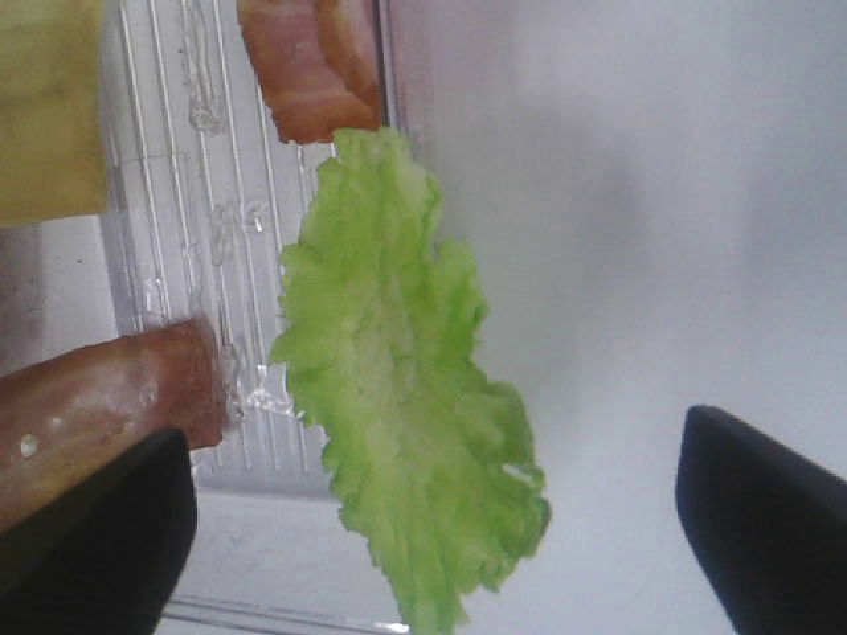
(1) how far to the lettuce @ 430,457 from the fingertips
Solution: 18 mm from the fingertips.
